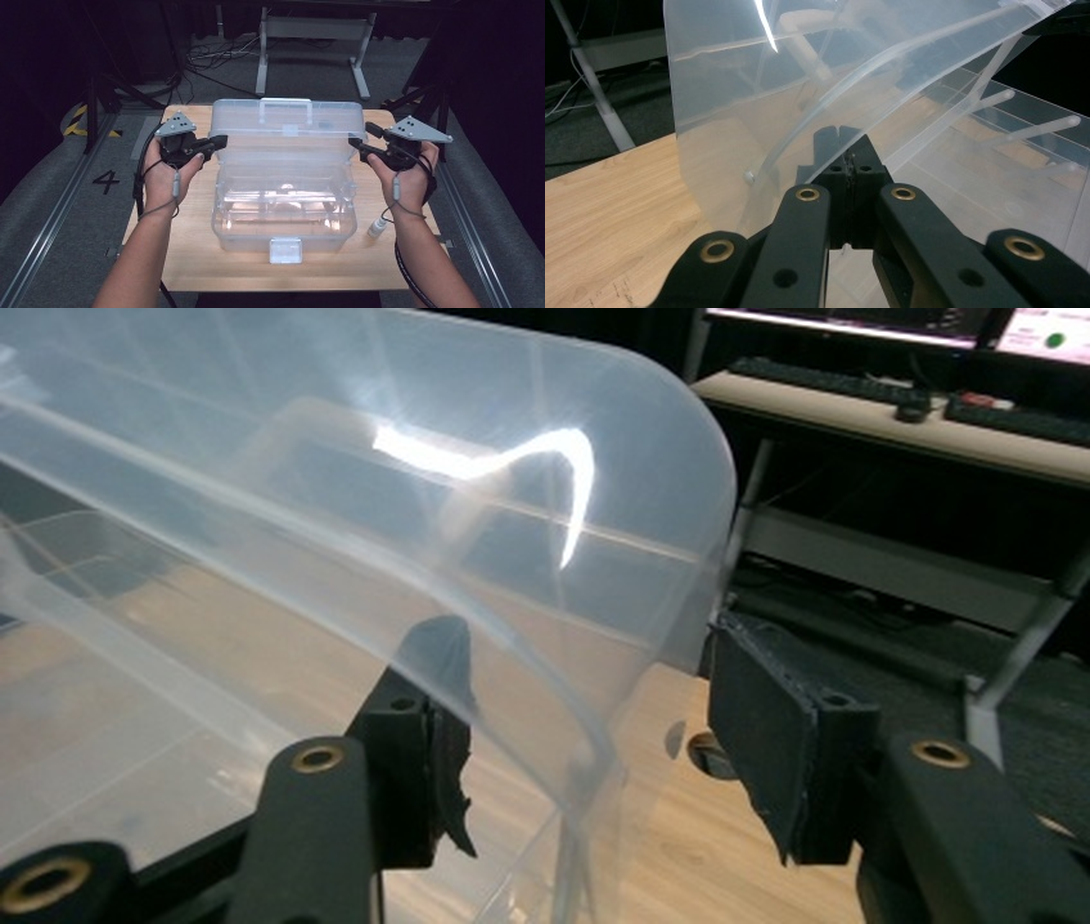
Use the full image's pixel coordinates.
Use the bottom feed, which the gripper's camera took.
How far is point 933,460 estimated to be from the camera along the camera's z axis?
925mm

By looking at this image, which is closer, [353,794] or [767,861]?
[353,794]

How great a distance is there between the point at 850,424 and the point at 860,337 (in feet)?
1.692

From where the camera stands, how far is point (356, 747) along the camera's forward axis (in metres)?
0.070

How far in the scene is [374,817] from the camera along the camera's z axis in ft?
0.201

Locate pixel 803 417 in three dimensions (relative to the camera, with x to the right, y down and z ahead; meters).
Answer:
(0.478, -0.367, 1.024)

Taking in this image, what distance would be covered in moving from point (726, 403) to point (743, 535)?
0.663m

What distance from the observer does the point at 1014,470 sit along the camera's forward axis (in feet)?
2.903

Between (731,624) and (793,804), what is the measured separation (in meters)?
0.033

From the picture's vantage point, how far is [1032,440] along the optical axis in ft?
3.371

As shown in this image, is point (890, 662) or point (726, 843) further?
point (890, 662)

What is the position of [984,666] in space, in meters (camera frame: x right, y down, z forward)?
(1.361, 0.156, 1.717)

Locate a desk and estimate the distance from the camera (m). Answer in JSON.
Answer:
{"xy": [900, 430], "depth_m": 1.025}

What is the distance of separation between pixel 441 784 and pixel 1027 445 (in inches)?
52.21

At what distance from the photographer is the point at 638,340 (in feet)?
6.330

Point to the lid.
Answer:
[386,527]

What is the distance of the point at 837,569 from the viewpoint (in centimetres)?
157.4

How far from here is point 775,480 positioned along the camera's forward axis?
1.800 m

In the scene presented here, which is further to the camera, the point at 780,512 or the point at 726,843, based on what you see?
the point at 780,512
